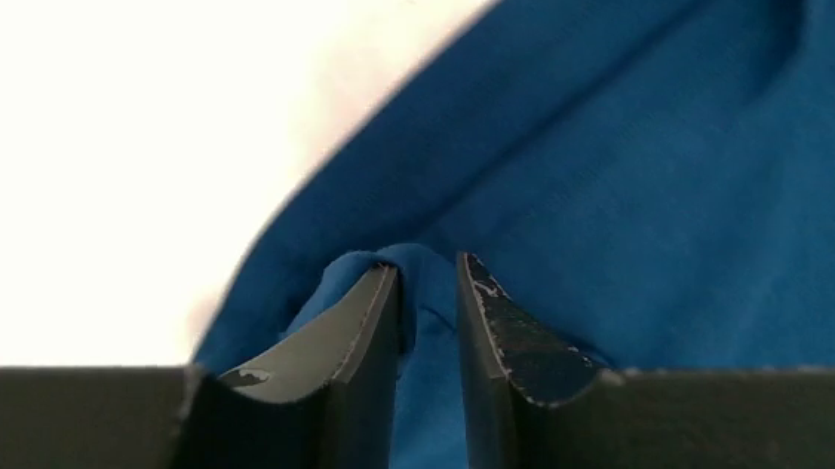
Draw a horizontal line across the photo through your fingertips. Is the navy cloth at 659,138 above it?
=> Yes.
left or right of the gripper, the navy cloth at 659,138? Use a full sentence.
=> The lateral correction needed for the navy cloth at 659,138 is to the right.
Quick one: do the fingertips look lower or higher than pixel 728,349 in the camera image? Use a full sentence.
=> In the camera image, the fingertips appear higher than pixel 728,349.
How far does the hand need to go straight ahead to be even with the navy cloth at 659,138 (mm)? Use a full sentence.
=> Along where the gripper points, the separation between its tips and the navy cloth at 659,138 is 73 mm.
